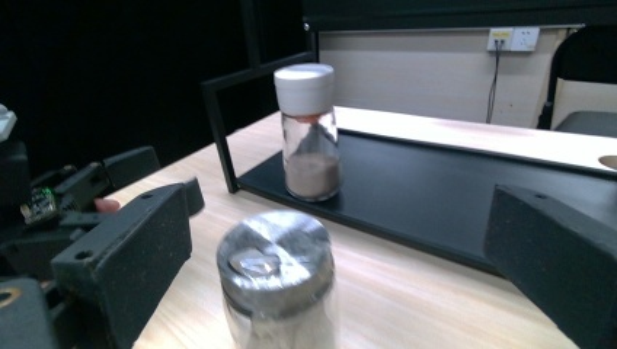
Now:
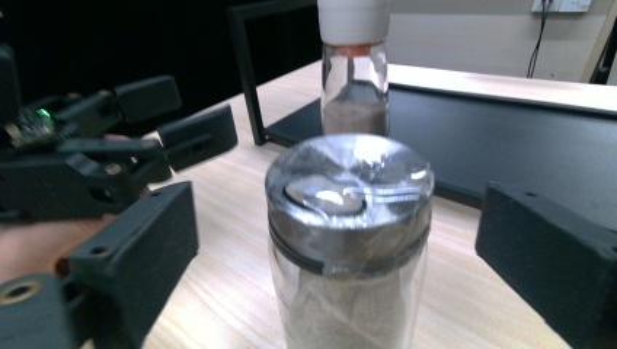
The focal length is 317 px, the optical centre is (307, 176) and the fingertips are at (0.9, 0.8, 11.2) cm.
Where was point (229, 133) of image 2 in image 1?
[196, 198]
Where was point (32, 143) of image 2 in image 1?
[40, 219]
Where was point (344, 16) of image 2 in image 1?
[296, 95]
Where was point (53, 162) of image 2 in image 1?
[57, 237]
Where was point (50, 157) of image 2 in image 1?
[55, 233]
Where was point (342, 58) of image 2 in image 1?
[297, 126]
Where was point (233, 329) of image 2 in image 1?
out of view
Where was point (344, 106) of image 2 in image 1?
[302, 163]
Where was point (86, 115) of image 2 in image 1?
[80, 186]
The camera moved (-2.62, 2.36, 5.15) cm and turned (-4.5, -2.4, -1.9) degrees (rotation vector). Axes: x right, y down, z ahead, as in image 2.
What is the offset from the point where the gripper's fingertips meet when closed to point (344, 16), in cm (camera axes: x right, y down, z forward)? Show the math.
Match in image 1: (296, 95)
Lens distortion: small
Corrected for the turn = (296, 95) rotated by (4.5, 2.4, 1.9) degrees = (312, 68)
Parallax in y = 68 - 16 = 52 px
Pixels from centre = 68 - 176 = -108 px
Depth = (focal length · move down - pixels from centre · move ahead) / parallax = (317 · 2.36 - (-108) · 5.15) / 52 = (748.12 - (-556.2)) / 52 = 1304.32 / 52 = 25.1 cm
Right of the camera = (x - centre x) · depth / focal length = (344 - 307) · 25.1 / 317 = 2.9 cm
Down from the camera = (y - centre y) · depth / focal length = (16 - 176) · 25.1 / 317 = -12.7 cm
From the fingertips = (right, down, depth) - fingertips = (2.9, -12.7, 25.1) - (0.9, 0.8, 11.2) = (2.0, -13.5, 13.9) cm
Between the fingers? no
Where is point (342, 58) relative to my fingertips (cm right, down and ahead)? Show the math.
Match in image 1: (297, 126)
Lens distortion: small
Corrected for the turn = (297, 126) rotated by (4.5, 2.4, 1.9) degrees = (312, 100)
Parallax in y = 100 - 58 = 42 px
Pixels from centre = 100 - 176 = -76 px
Depth = (focal length · move down - pixels from centre · move ahead) / parallax = (317 · 2.36 - (-76) · 5.15) / 42 = (748.12 - (-391.4)) / 42 = 1139.52 / 42 = 27.1 cm
Right of the camera = (x - centre x) · depth / focal length = (342 - 307) · 27.1 / 317 = 3.0 cm
Down from the camera = (y - centre y) · depth / focal length = (58 - 176) · 27.1 / 317 = -10.1 cm
From the fingertips = (right, down, depth) - fingertips = (3.0, -10.1, 27.1) - (0.9, 0.8, 11.2) = (2.1, -10.9, 15.9) cm
Between the fingers? no
